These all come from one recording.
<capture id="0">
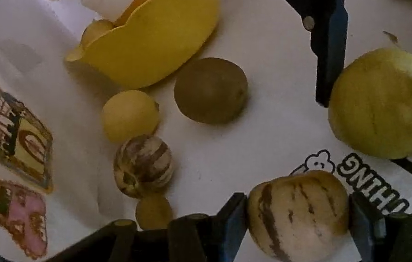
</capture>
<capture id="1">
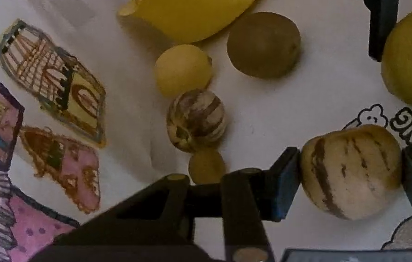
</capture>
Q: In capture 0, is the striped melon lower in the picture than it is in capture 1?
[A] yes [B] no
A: [A]
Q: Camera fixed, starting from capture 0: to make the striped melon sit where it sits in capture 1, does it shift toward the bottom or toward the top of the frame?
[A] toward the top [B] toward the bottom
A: [A]
